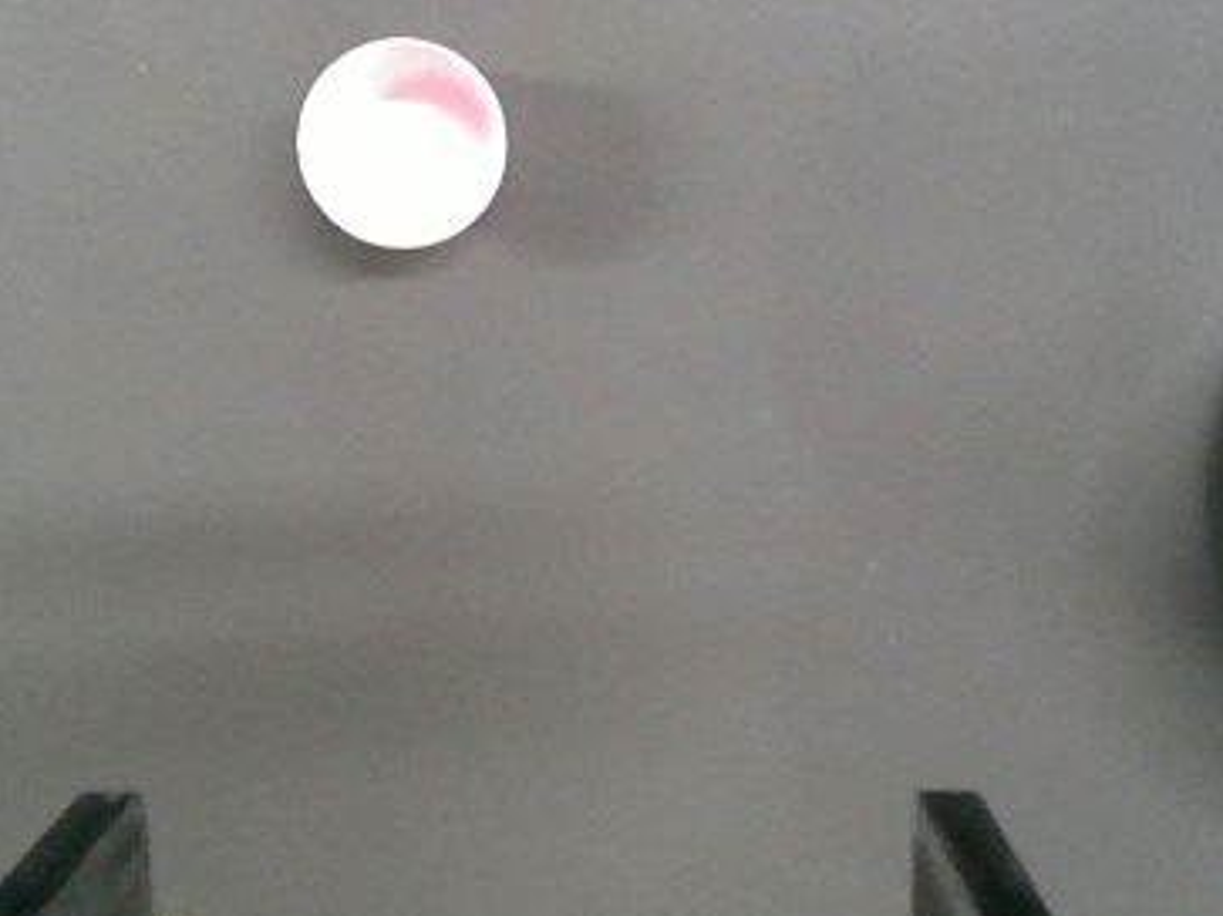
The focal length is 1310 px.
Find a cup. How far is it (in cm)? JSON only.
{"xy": [405, 146], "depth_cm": 54.4}
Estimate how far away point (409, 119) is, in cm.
54.2
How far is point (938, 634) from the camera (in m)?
0.601
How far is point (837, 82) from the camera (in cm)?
55.3
